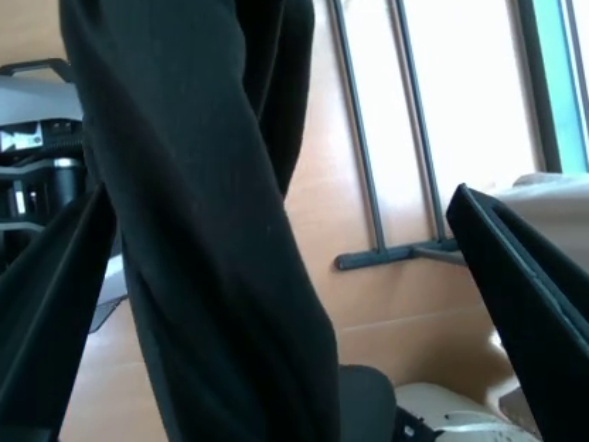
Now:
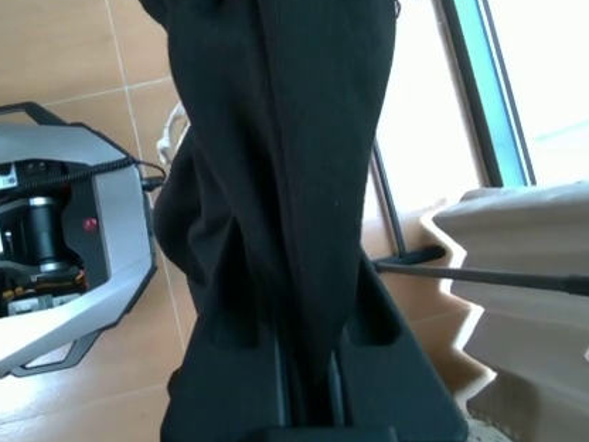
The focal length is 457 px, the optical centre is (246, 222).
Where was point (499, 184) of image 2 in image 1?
[557, 170]
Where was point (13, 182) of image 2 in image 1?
[38, 141]
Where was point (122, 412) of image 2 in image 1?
[142, 379]
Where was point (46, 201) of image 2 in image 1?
[70, 163]
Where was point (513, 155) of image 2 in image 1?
[576, 136]
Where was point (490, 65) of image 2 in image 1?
[560, 35]
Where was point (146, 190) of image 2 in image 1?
hidden
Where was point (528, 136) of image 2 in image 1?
out of view
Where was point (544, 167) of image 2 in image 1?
out of view
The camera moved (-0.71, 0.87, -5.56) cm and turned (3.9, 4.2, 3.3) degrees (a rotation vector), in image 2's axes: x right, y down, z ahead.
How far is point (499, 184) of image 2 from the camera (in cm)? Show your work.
In image 1: (557, 170)
Lens distortion: small
With the camera's turn undone = (557, 170) rotated by (-3.9, -4.2, -3.3) degrees = (506, 187)
Parallax in x = 506 - 499 = 7 px, too small to triangulate
Estimated depth ≈ 128.3 cm
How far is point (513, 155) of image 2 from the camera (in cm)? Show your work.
In image 1: (576, 136)
Lens distortion: too large to triangulate
Estimated depth ≈ 126.9 cm
